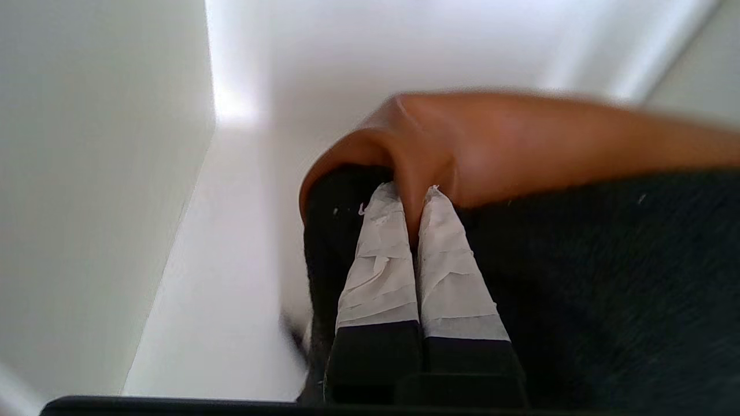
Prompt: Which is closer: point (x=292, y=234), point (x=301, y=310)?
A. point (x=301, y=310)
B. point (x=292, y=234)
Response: A

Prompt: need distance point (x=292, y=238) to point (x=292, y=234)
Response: 7 mm

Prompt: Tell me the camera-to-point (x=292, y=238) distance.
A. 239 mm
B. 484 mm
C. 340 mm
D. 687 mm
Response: B

